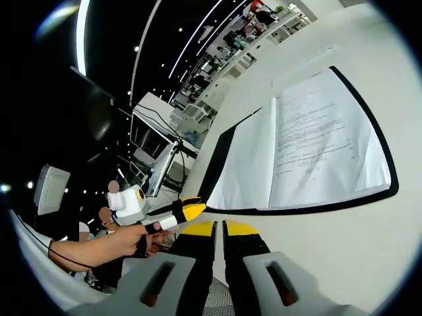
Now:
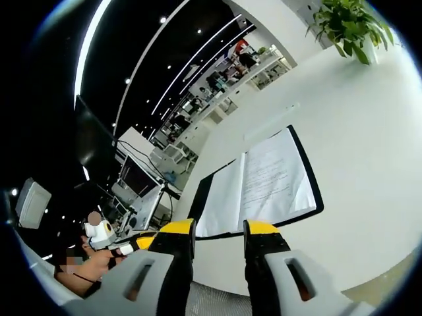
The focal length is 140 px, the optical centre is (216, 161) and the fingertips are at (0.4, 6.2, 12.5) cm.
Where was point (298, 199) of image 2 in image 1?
[370, 168]
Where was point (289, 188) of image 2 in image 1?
[352, 146]
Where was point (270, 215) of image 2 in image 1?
[324, 188]
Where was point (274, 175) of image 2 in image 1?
[325, 125]
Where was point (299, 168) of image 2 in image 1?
[362, 117]
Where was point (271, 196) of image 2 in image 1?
[324, 156]
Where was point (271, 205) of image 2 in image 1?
[326, 170]
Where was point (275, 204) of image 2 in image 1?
[333, 170]
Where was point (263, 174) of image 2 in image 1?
[307, 122]
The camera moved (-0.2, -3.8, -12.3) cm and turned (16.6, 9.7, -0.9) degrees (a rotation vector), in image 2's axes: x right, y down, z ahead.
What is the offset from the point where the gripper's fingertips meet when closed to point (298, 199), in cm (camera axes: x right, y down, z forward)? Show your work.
Match in image 1: (370, 168)
Lens distortion: too large to triangulate
Estimated depth: about 22.4 cm
Right of the camera: about 15.5 cm
Down from the camera: about 7.4 cm
Offset = (right, down, depth) - fingertips = (15.5, 7.4, 22.4) - (0.4, 6.2, 12.5) = (15.1, 1.2, 9.9) cm
If I closed now, would that point be between the fingertips? no
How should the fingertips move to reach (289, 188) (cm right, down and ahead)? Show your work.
Match in image 1: (352, 146)
Lens distortion: too large to triangulate
Estimated depth: about 26.4 cm
Right of the camera: about 15.5 cm
Down from the camera: about 5.9 cm
Offset = (right, down, depth) - fingertips = (15.5, 5.9, 26.4) - (0.4, 6.2, 12.5) = (15.1, -0.3, 13.9) cm
If I closed now, would that point be between the fingertips? no
